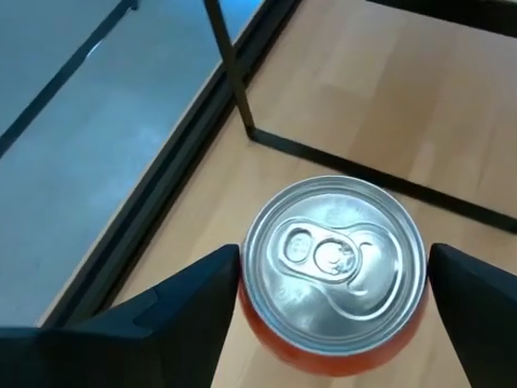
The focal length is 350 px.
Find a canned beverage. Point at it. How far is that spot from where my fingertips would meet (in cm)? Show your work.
Where the fingertips would meet: pixel (331, 258), depth ≈ 11.0 cm
Canned beverage: pixel (333, 286), depth ≈ 10.0 cm
Ahead = object depth − fingertip depth = 10.0 − 11.0 = -1.0 cm
Right of the fingertips ≈ 0.0 cm
Down from the fingertips ≈ 0.6 cm
Total distance = √(ahead² + right² + down²) = √((-1.0)² + 0.0² + 0.6²) = 1.2 cm
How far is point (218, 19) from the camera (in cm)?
17.4
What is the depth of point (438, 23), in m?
0.306
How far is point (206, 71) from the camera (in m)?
1.420
